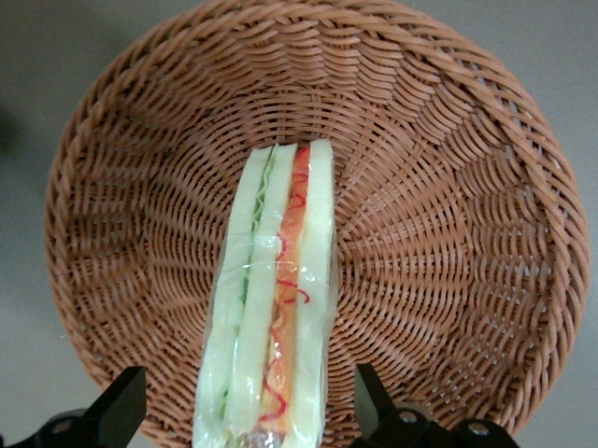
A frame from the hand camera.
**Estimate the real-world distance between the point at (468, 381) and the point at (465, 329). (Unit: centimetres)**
3.0

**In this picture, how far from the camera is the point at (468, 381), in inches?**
8.4

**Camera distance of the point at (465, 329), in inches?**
8.9

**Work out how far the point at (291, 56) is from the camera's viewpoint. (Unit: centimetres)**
18.6

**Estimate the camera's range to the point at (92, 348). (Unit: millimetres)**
231

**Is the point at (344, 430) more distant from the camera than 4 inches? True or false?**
True

